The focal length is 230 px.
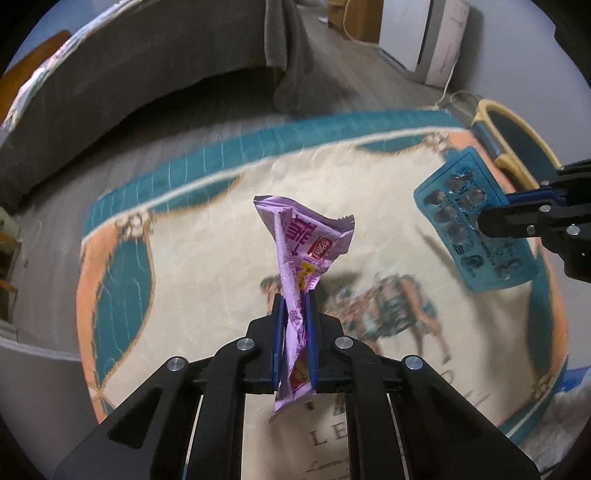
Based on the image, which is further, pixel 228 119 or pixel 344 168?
pixel 228 119

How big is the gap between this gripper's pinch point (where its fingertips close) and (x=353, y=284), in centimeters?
4.7

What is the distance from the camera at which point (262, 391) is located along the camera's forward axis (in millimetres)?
64

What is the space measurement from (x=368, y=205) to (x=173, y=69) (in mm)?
657

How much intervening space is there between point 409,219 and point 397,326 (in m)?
0.086

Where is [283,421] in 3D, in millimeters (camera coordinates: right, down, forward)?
(-8, 117, 116)

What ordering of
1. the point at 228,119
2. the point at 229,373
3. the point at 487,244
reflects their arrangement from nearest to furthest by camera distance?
1. the point at 229,373
2. the point at 487,244
3. the point at 228,119

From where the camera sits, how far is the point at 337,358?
7.1cm

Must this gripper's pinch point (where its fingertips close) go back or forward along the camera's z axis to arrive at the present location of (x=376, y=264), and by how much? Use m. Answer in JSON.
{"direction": "forward", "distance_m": 0.027}

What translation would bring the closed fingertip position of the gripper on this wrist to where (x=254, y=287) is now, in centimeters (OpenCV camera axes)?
(-2.8, -0.4, 2.4)

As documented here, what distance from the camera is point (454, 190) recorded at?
113 mm

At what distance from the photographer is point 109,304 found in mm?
146

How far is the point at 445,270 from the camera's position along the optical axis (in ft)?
0.497

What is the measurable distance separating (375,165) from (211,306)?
18.0cm

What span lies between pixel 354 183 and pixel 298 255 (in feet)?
0.309

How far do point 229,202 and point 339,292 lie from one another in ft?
0.368

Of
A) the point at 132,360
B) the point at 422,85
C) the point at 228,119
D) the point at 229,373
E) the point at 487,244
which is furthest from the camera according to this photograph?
the point at 422,85

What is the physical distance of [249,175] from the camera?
0.186 m

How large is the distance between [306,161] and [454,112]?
867 mm

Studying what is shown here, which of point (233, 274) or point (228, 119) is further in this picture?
point (228, 119)

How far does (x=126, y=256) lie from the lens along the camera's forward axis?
163 mm

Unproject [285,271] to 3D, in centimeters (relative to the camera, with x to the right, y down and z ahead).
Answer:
(-0.5, 1.3, 10.3)

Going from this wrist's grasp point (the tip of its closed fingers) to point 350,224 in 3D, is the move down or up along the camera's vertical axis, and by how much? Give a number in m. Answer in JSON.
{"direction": "up", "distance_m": 0.046}

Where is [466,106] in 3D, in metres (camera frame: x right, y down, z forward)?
(0.753, -0.604, 0.648)

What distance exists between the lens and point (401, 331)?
13.7 centimetres

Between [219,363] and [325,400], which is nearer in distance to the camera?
[219,363]

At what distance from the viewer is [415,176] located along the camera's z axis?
185mm
